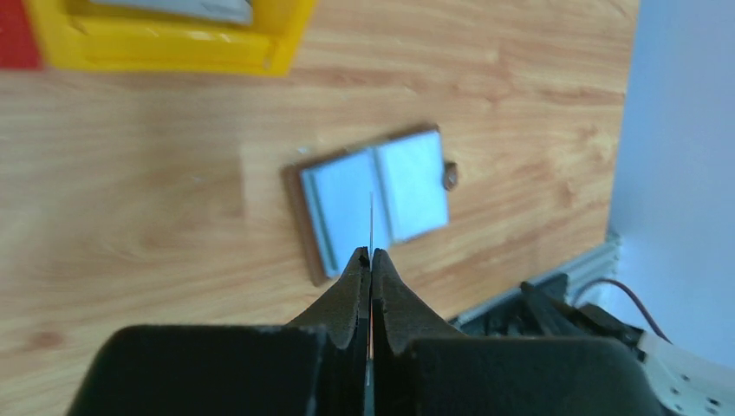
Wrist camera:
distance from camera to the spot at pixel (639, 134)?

25.6 in

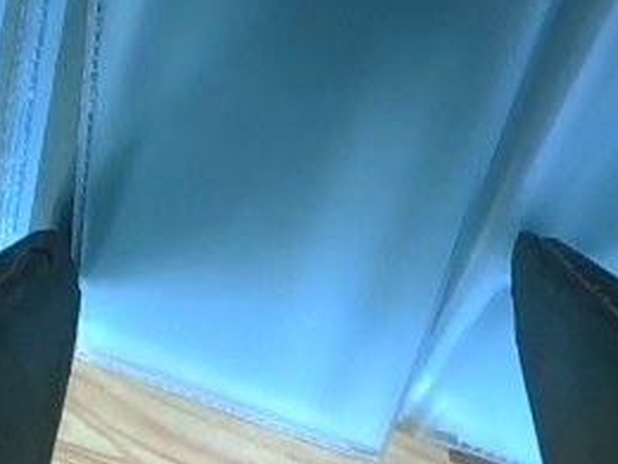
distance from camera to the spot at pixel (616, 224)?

5.4 in

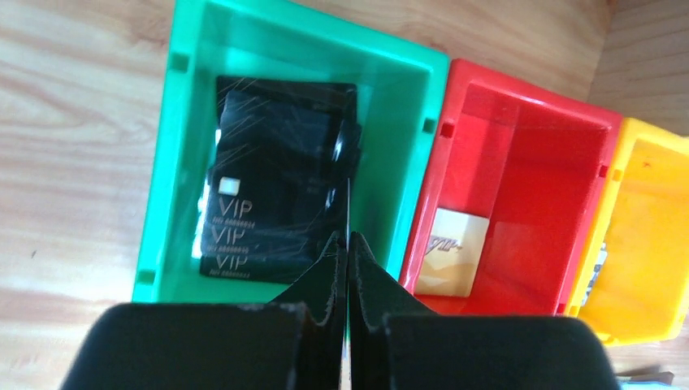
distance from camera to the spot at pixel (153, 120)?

8.0 in

